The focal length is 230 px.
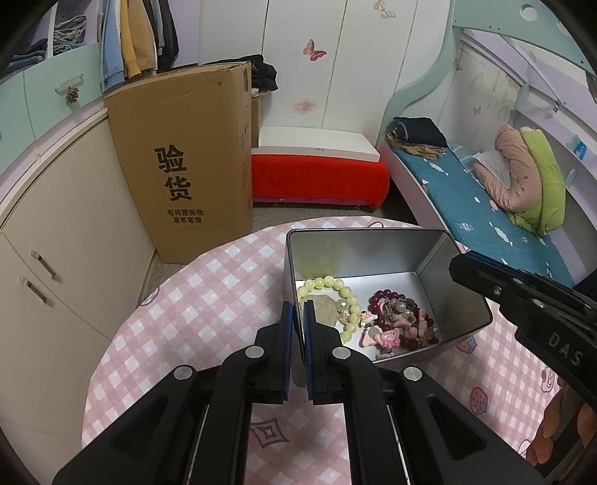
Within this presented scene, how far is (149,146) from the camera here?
1.869 feet

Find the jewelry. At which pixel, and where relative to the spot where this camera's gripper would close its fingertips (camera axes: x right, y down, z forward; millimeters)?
(396,321), offset (84, 27, 53)

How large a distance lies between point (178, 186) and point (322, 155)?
0.722 meters

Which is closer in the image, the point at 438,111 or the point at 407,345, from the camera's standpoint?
the point at 407,345

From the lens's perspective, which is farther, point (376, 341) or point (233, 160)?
point (233, 160)

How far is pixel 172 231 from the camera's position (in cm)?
86.9

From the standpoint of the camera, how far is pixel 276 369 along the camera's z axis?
0.244ft

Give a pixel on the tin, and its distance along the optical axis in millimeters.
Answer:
(373, 254), 193 millimeters

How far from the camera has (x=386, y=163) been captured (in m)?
1.272

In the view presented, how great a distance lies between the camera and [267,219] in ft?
4.216

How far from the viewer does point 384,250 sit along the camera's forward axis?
19.0 cm

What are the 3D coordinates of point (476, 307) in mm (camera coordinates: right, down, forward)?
(140, 45, 140)

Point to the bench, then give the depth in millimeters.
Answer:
(194,299), 188 millimeters

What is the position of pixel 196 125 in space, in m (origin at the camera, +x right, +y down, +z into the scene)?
(-0.298, -0.361, 0.552)

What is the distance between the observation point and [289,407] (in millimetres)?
140

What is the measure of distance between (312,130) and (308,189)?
1.294ft

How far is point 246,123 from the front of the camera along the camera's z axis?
28.16 inches

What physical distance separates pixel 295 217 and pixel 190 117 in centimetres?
85.9

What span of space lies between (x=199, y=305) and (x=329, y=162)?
106.2 cm
